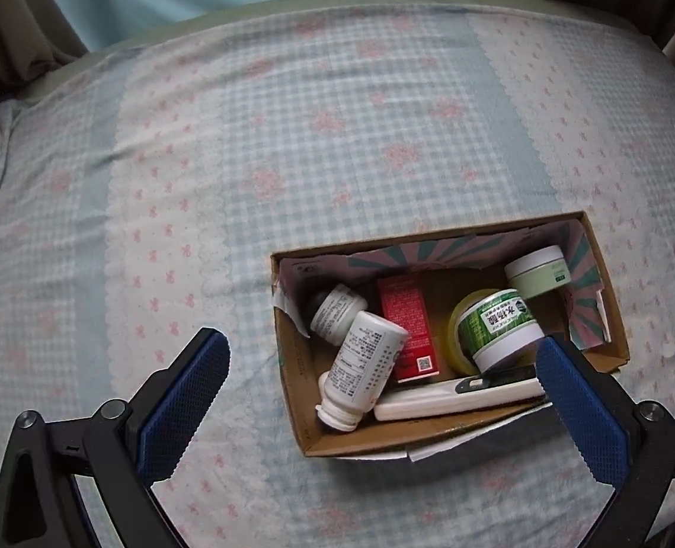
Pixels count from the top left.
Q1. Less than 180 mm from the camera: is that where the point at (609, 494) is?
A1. No

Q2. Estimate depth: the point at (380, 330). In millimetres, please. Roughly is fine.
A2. 311

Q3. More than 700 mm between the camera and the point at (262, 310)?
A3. No

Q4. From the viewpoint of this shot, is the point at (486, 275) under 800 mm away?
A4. Yes

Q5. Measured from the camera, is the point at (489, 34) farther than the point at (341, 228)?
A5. Yes

